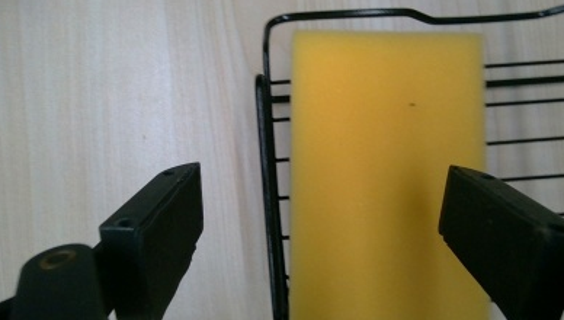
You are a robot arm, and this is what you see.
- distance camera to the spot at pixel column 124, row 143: 0.179 meters
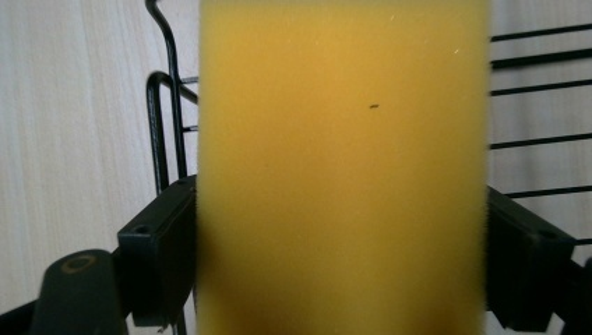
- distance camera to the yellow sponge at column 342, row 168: 0.062 meters
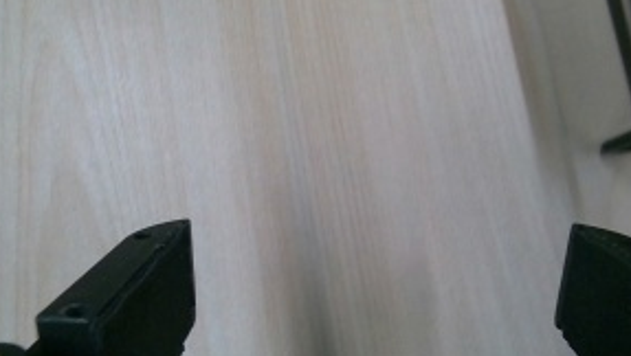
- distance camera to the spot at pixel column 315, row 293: 0.146 meters
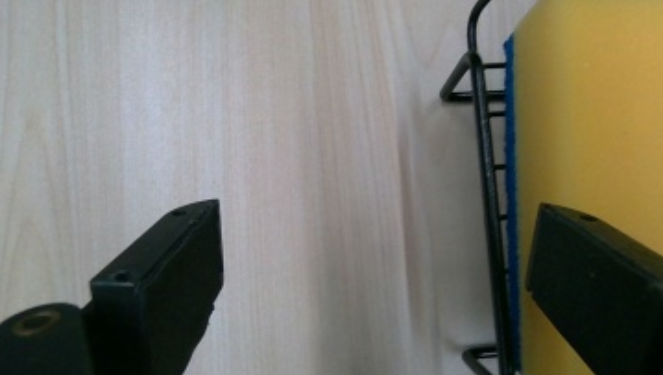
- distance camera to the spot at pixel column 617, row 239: 0.070 meters
